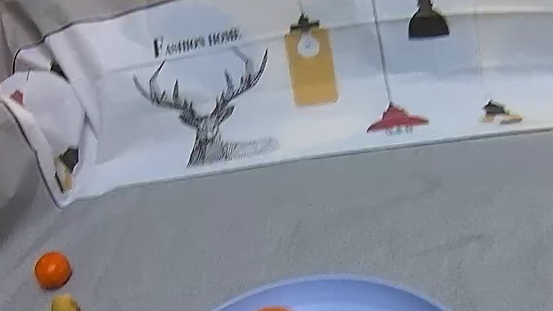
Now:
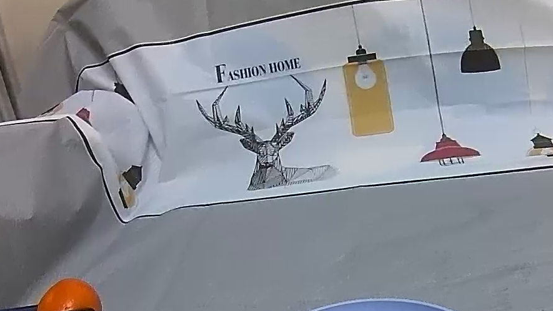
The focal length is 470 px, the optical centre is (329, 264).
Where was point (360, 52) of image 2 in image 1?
[302, 20]
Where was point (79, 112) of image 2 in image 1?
[12, 95]
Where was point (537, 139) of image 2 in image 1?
[489, 106]
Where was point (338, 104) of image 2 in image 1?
[281, 75]
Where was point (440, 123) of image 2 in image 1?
[387, 92]
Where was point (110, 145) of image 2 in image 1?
[45, 127]
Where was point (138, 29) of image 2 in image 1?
[74, 5]
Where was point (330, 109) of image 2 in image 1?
[271, 80]
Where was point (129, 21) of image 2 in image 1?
out of view
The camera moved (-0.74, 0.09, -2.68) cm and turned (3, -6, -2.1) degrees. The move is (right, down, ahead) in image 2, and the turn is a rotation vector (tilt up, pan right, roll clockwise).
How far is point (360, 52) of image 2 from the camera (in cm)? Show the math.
Match in image 1: (302, 20)
Lens distortion: too large to triangulate
Depth by eye ≈ 62.3 cm
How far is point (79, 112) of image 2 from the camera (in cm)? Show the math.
Match in image 1: (12, 95)
Lens distortion: too large to triangulate
Depth by eye ≈ 56.6 cm
